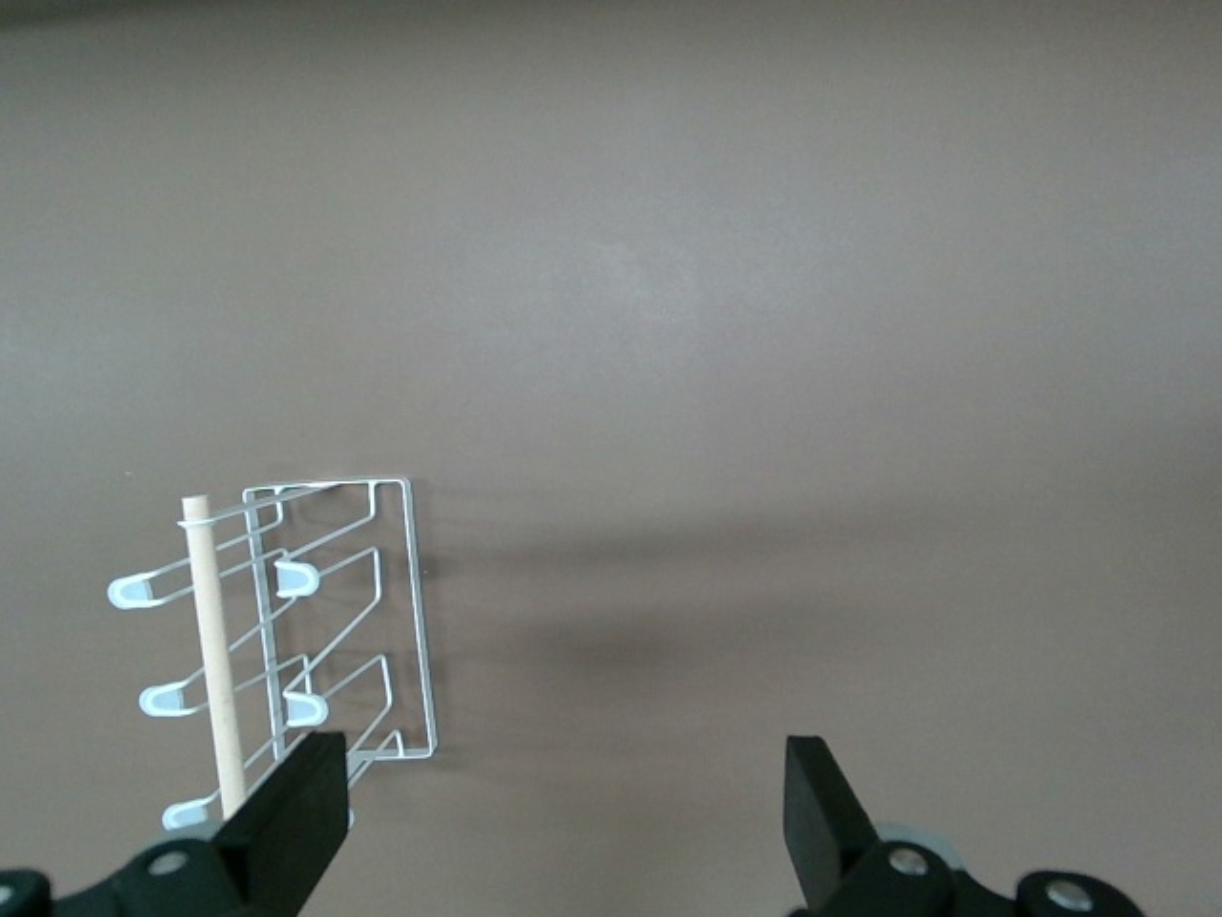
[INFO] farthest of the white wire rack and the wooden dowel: the white wire rack
